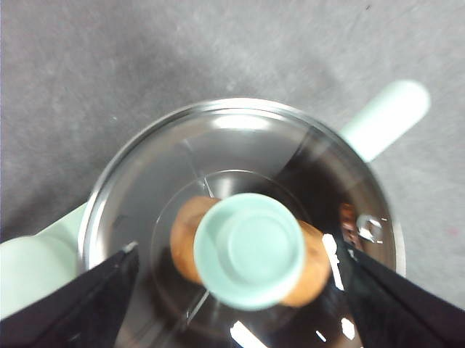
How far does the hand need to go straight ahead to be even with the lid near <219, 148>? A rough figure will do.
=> 4 inches.
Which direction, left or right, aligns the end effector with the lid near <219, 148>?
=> Left.
